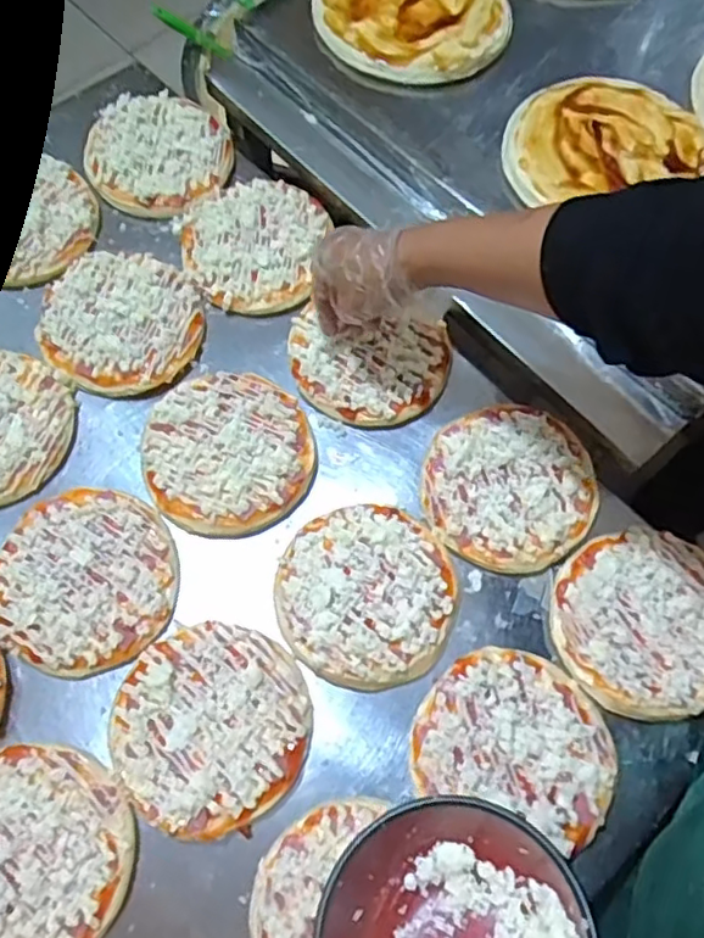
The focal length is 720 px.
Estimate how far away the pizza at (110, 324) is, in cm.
68.3
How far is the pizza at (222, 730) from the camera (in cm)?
54.6
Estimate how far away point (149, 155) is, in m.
0.76
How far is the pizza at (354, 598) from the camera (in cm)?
58.9
